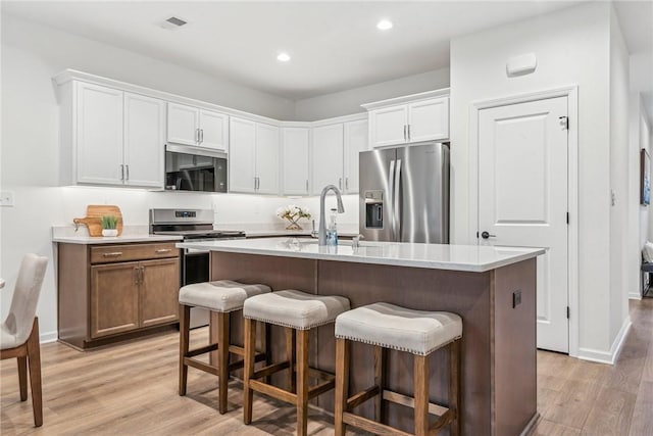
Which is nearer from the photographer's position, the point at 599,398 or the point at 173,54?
the point at 599,398

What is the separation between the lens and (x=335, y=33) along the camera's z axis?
3951 millimetres

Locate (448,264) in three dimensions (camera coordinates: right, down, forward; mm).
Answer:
(470, 181, 1694)

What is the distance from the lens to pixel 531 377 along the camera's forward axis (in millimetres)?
2256

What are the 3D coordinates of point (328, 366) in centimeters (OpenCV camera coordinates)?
(1, 81, 240)

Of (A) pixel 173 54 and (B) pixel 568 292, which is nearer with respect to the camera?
(B) pixel 568 292

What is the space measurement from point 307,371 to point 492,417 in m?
0.82

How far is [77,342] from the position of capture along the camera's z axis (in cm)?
357

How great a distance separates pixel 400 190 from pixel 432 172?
35cm

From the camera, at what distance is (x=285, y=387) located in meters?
2.55

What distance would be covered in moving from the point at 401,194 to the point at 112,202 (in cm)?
275

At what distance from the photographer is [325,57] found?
180 inches

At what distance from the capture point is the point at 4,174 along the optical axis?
353 centimetres

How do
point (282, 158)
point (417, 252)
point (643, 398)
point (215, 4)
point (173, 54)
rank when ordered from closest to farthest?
point (417, 252), point (643, 398), point (215, 4), point (173, 54), point (282, 158)

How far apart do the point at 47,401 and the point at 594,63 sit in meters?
4.31

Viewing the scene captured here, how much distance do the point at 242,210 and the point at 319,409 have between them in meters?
3.45

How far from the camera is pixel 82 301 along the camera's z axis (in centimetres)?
351

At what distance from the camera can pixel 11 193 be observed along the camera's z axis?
357 centimetres

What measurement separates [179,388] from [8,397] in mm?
955

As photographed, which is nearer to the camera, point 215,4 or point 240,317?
point 240,317

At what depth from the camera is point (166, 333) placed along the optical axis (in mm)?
4047

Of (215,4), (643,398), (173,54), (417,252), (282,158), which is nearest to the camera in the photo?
(417,252)

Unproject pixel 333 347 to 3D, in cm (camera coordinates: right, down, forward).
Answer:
(4, 70, 238)
